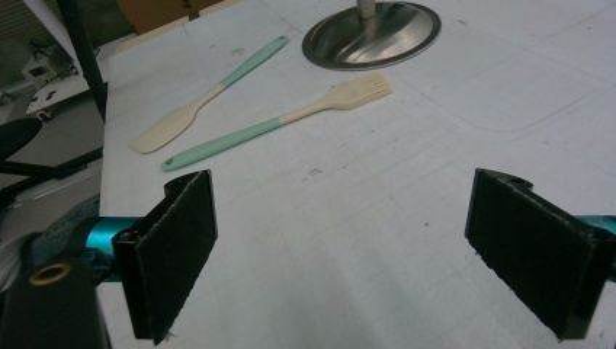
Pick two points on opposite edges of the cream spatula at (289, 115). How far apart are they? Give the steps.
Physical span ≈ 19.7 cm
Edges: (173, 155), (387, 82)
Span in the image = √((387 - 173)² + (155 - 82)²) = 226 px
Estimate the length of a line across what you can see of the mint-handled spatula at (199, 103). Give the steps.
Physical span ≈ 20.8 cm
Edges: (138, 150), (287, 38)
Span in the image = √((287 - 138)² + (150 - 38)²) = 186 px
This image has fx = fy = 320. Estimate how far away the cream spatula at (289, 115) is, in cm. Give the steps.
Distance = focal length · physical span / span in the image = 320 · 19.7 / 226 = 27.9 cm
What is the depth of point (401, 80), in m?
0.275
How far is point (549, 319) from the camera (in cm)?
6.8
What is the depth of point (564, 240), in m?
0.063
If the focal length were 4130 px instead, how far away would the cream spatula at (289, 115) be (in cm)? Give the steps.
Distance = focal length · physical span / span in the image = 4130 · 19.7 / 226 = 360.0 cm
